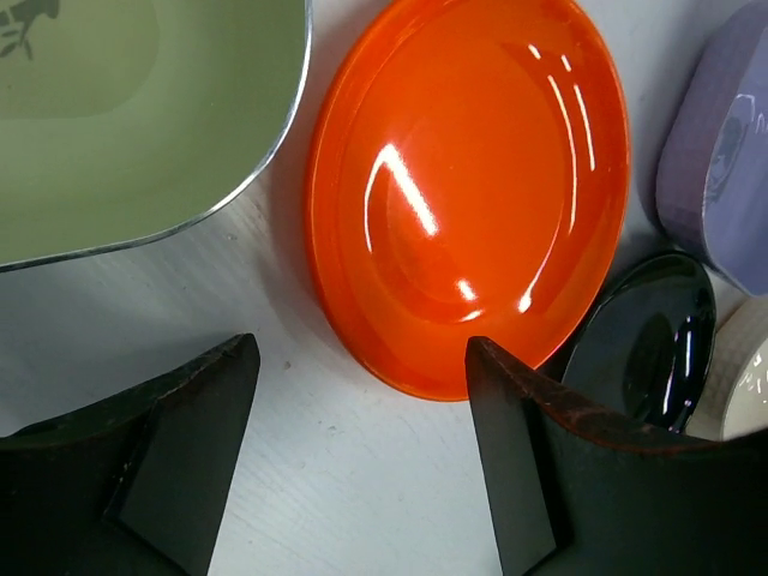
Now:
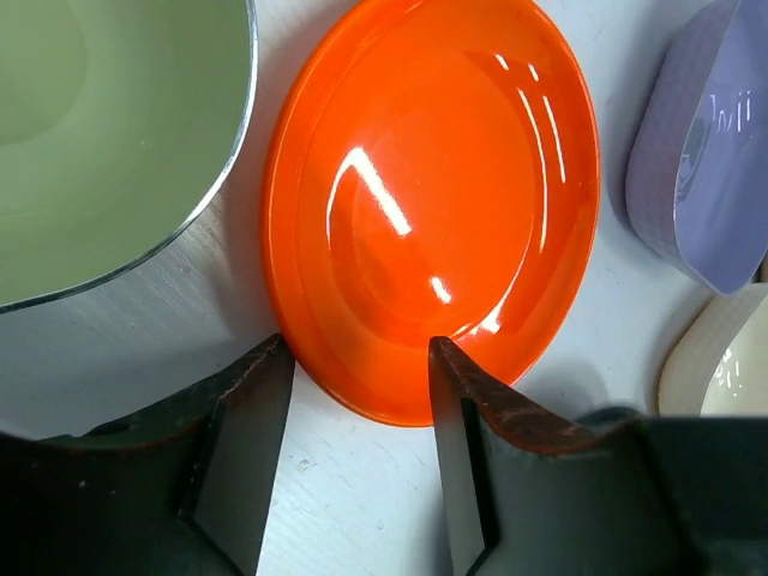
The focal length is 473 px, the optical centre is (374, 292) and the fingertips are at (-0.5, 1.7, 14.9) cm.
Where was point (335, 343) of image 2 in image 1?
[368, 318]
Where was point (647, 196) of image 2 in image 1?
[677, 193]
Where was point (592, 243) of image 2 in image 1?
[619, 234]
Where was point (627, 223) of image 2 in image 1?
[656, 221]
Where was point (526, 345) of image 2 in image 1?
[551, 329]
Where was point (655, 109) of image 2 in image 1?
[689, 107]
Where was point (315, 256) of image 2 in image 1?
[352, 234]
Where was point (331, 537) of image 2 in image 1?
[354, 503]
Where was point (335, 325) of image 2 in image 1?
[369, 301]
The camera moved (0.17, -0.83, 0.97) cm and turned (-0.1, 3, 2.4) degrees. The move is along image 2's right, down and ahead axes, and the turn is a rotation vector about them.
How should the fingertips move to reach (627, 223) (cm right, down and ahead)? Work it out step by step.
In image 1: (656, 221)
Lens distortion: small
With the camera's turn undone = (656, 221) rotated by (0.1, -3, -2.4) degrees = (620, 211)
Parallax in y = 211 - 223 = -12 px
Pixels from centre = 211 - 292 = -81 px
Depth = (focal length * move down - pixels from centre * move ahead) / parallax = (473 * (-0.83) - (-81) * 0.97) / (-12) = (-392.59 - (-78.57)) / (-12) = -314.02 / (-12) = 26.2 cm
Right of the camera = (x - centre x) * depth / focal length = (627 - 374) * 26.2 / 473 = 14.0 cm
Down from the camera = (y - centre y) * depth / focal length = (223 - 292) * 26.2 / 473 = -3.8 cm
Offset = (right, down, depth) - fingertips = (14.0, -3.8, 26.2) - (-0.5, 1.7, 14.9) = (14.5, -5.5, 11.3) cm
Would the fingertips close on that exact spot? no
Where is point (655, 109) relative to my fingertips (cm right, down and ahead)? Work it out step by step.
In image 1: (689, 107)
Lens distortion: small
With the camera's turn undone = (689, 107) rotated by (0.1, -3, -2.4) degrees = (647, 100)
Parallax in y = 100 - 109 = -9 px, too small to triangulate
Estimated depth ≈ 22.4 cm
Right of the camera ≈ 13.5 cm
Down from the camera ≈ -8.8 cm
Offset = (right, down, depth) - fingertips = (13.5, -8.8, 22.4) - (-0.5, 1.7, 14.9) = (14.0, -10.5, 7.5) cm
Would the fingertips close on that exact spot? no
